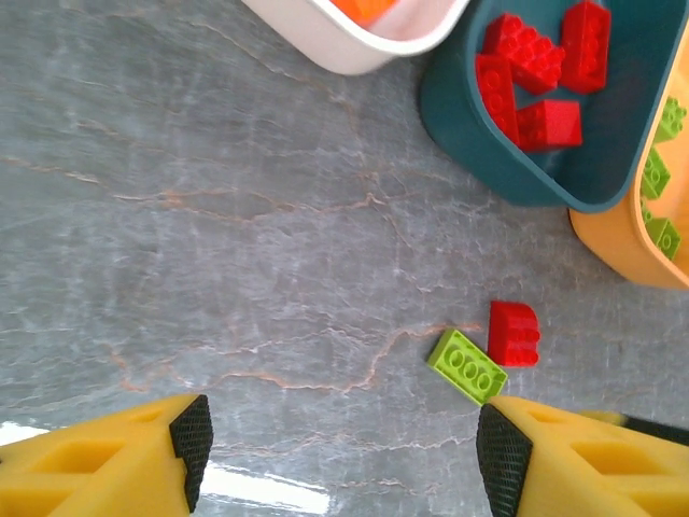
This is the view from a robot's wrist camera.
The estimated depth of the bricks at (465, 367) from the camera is 11.9 in.
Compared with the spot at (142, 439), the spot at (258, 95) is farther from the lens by 7.1 in.
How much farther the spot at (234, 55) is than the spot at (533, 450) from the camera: 6.9 in.
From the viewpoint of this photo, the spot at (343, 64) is 9.8 in away.
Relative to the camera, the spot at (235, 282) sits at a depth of 9.6 in.
